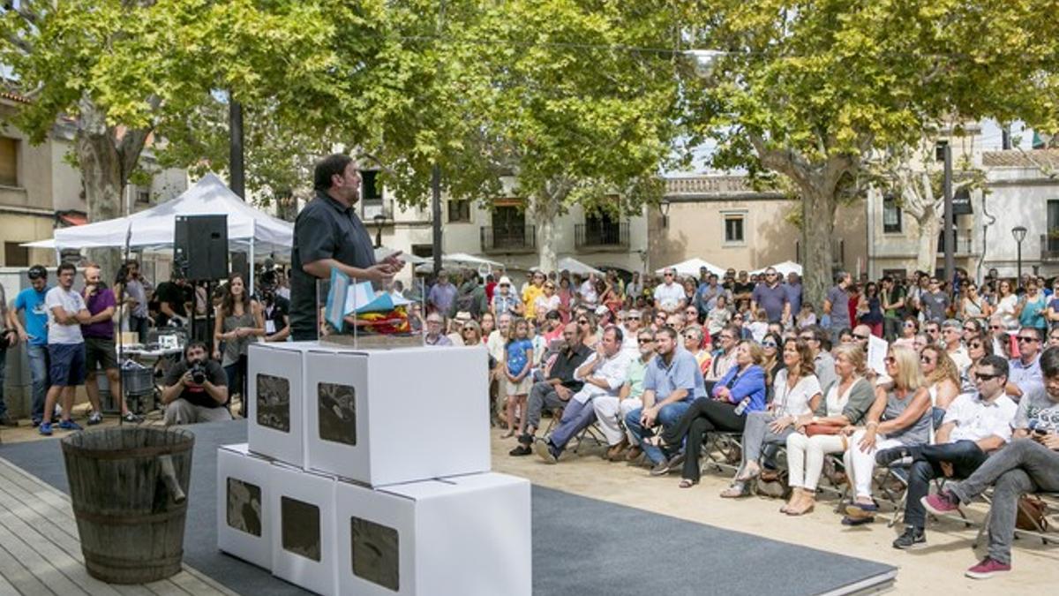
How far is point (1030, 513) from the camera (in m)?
7.77
